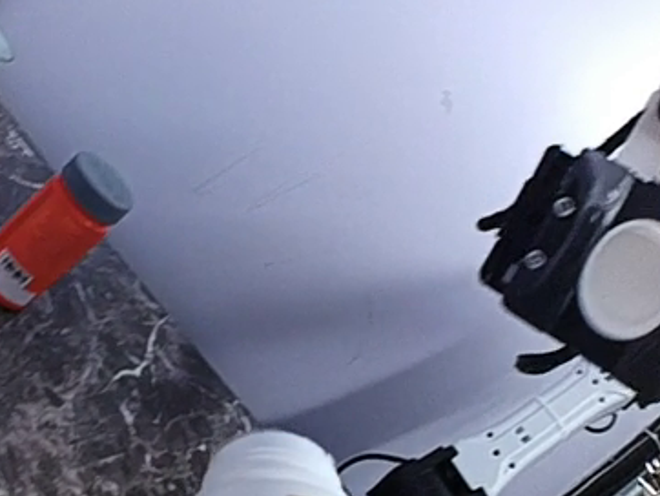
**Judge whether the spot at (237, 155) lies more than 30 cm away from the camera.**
yep

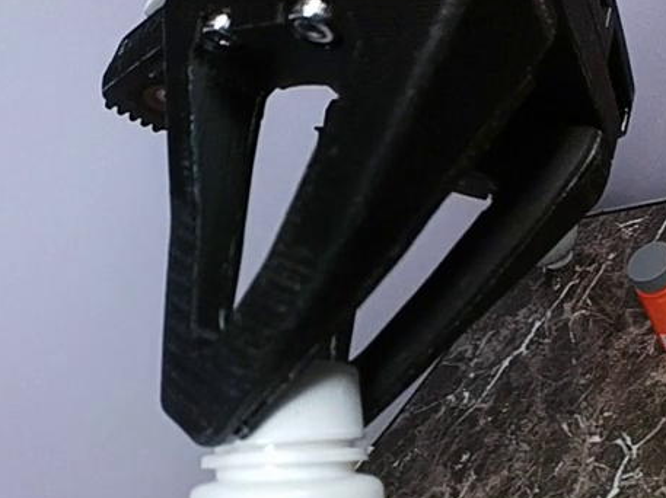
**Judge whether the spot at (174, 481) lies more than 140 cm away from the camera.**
nope

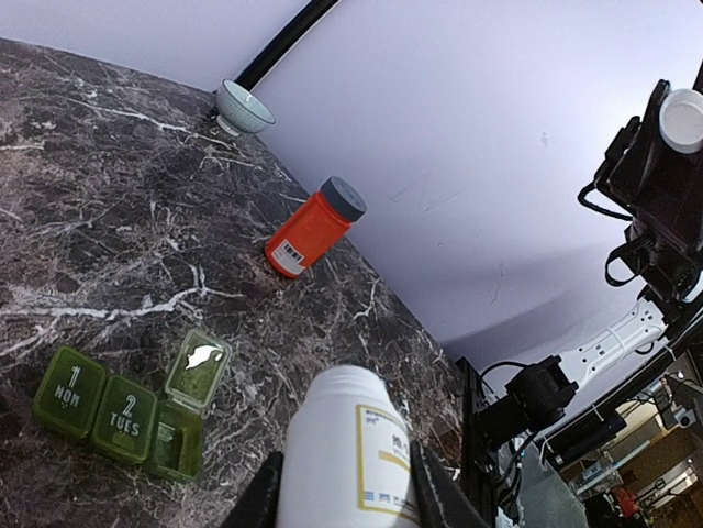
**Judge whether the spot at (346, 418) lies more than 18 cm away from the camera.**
nope

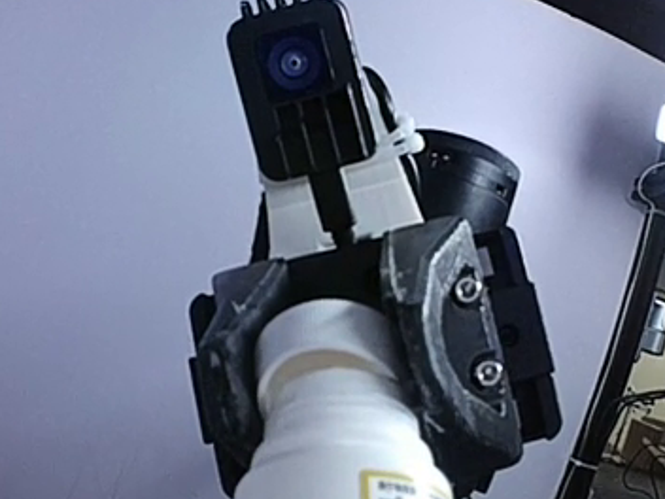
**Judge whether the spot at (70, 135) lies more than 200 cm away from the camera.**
nope

